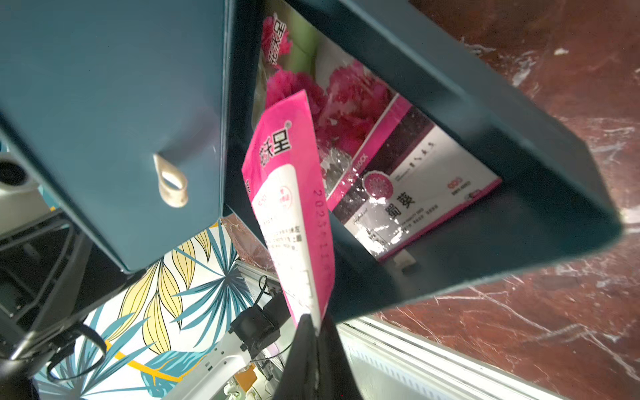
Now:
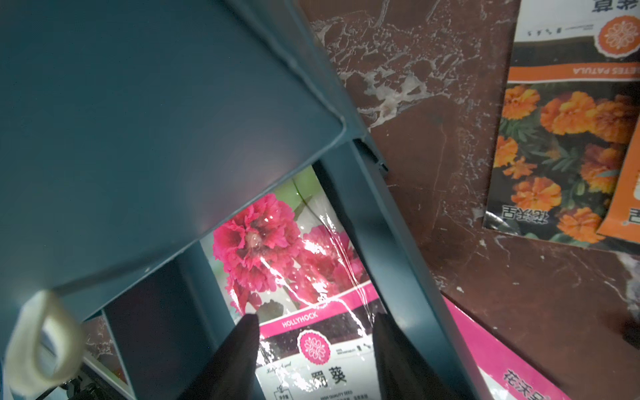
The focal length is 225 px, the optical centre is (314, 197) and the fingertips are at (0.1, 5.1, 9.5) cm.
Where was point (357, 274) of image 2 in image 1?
[384, 95]
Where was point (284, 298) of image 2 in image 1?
[337, 157]
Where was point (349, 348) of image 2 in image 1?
[404, 170]
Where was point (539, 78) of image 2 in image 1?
out of view
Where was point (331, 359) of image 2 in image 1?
[395, 189]
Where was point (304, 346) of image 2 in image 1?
[370, 190]
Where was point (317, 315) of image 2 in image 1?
[367, 156]
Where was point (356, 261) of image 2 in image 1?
[377, 82]
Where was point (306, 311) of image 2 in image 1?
[357, 156]
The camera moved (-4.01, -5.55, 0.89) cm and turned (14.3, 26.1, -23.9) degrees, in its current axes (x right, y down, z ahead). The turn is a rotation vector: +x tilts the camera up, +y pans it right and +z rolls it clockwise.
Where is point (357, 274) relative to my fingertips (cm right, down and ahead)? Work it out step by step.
Same point in image 1: (384, 95)
Lens distortion: small, but non-square pixels can throw off triangulation
Depth by eye: about 13.7 cm
Right of the camera: about 2.6 cm
Down from the camera: about 4.4 cm
From the fingertips = (right, down, depth) - fingertips = (2.6, 4.4, 13.7) - (0.1, 5.1, 9.5) = (2.5, -0.7, 4.2) cm
Between the fingers? no
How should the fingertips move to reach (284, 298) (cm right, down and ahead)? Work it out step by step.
Same point in image 1: (337, 157)
Lens distortion: small, but non-square pixels can throw off triangulation
Depth by eye: about 15.6 cm
Right of the camera: about -2.1 cm
Down from the camera: about 6.6 cm
From the fingertips = (right, down, depth) - fingertips = (-2.1, 6.6, 15.6) - (0.1, 5.1, 9.5) = (-2.2, 1.5, 6.1) cm
Between the fingers? no
